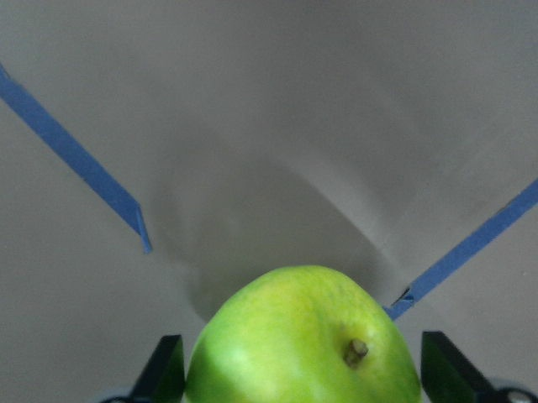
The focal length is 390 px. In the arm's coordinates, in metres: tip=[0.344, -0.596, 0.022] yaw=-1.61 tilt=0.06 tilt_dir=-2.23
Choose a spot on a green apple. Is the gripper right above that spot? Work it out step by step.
Green apple: at (301, 336)
Spot straight below the gripper: (299, 342)
Gap right in the image ≈ -0.003 m
Gap up in the image ≈ 0.015 m
Image right, in the arm's axes = (cos(yaw), sin(yaw)) = (cos(-1.61), sin(-1.61)) = (-0.039, -0.999)
Image up, in the arm's axes = (-sin(yaw), cos(yaw)) = (0.999, -0.039)
Move = gap right × image right + gap up × image up = -0.003 × (-0.039, -0.999) + 0.015 × (0.999, -0.039) = (0.015, 0.002) m
Target = tip + move = (0.344, -0.596) + (0.015, 0.002) = (0.359, -0.594) m
Distance to move = √(0.015² + 0.002²) = 0.015 m
Lined up (within 0.02 m)? 0.015 < 0.02, so yes
